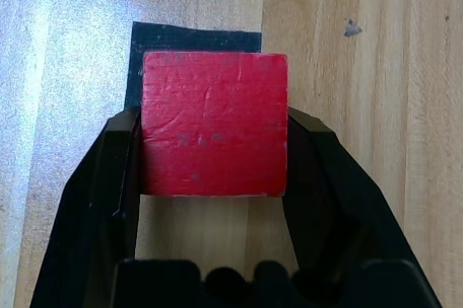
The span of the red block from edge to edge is 41 millimetres.
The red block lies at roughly 116 millimetres from the camera.
